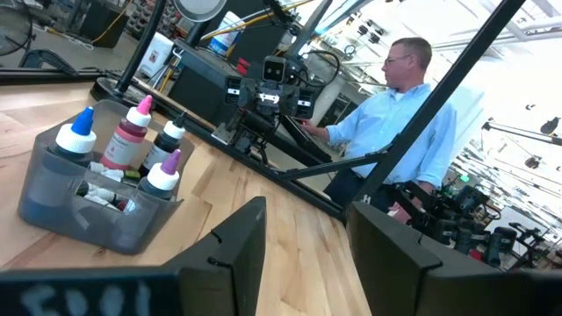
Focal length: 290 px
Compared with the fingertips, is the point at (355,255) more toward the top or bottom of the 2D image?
The point at (355,255) is nearer the bottom of the 2D image than the fingertips.
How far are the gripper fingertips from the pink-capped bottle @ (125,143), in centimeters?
Roughly 21.1 cm.
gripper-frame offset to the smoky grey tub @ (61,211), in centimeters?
Move 19.1 cm left, 6.2 cm down and 10.4 cm forward.
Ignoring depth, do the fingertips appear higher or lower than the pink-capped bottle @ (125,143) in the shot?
In the shot, the fingertips appear lower than the pink-capped bottle @ (125,143).
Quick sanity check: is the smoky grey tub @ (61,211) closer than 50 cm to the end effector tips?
yes
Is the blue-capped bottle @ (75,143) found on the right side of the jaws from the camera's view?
no
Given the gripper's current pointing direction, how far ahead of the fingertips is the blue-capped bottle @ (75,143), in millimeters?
About 112 mm, forward only.
